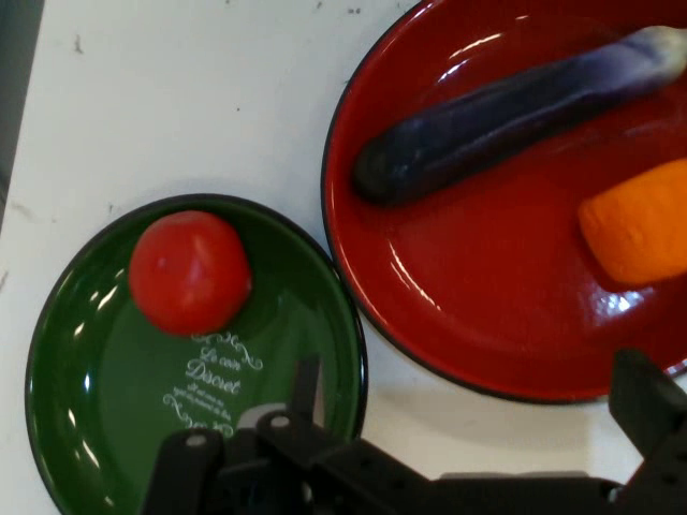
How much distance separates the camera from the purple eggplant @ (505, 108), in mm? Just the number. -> 350
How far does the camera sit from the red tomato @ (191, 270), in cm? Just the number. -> 36.6
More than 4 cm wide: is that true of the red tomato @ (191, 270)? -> Yes.
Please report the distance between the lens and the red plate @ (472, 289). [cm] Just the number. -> 37.7
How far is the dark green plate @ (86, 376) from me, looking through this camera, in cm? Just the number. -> 42.8
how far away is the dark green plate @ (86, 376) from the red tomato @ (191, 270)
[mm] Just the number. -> 125
